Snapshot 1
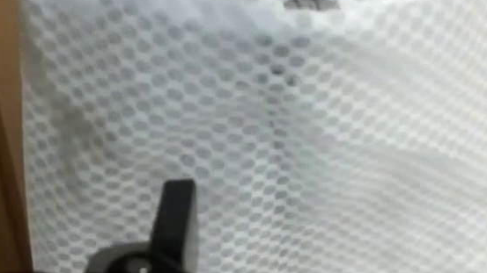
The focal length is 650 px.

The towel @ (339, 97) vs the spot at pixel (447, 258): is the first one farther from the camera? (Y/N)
N.
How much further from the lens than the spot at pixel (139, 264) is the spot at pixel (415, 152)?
111 millimetres.
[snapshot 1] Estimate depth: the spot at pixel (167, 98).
194 millimetres.
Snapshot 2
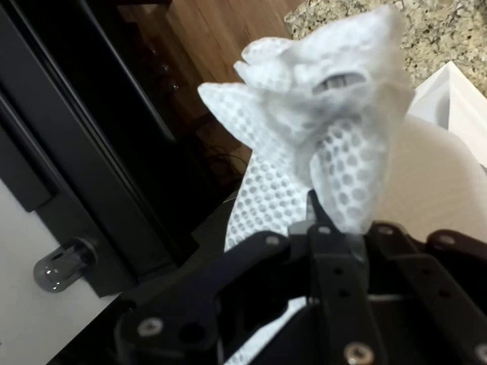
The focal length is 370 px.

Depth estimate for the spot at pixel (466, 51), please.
542 millimetres.
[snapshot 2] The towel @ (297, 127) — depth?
139 millimetres.
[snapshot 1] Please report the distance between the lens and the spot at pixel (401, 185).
233 millimetres.
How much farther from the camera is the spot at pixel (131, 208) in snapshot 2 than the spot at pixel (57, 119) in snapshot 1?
1014 millimetres.
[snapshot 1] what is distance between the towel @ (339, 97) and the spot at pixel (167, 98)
53 millimetres.
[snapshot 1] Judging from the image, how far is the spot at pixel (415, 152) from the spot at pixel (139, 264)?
138 millimetres.
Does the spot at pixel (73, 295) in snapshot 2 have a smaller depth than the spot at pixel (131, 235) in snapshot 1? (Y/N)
N.
